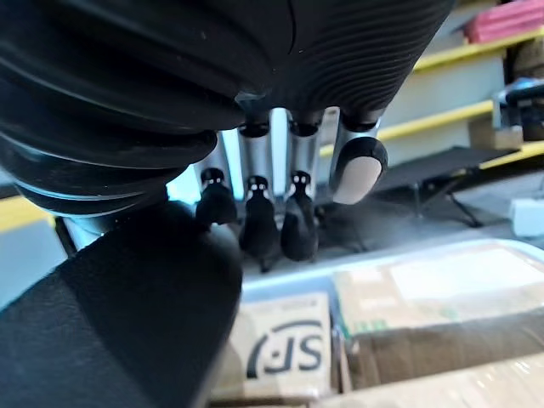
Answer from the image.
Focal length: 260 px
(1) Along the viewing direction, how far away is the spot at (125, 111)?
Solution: 4.7 cm
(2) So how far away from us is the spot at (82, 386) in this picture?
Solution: 7.0 cm
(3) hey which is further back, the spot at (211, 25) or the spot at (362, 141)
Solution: the spot at (362, 141)
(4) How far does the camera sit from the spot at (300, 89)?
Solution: 7.8 cm
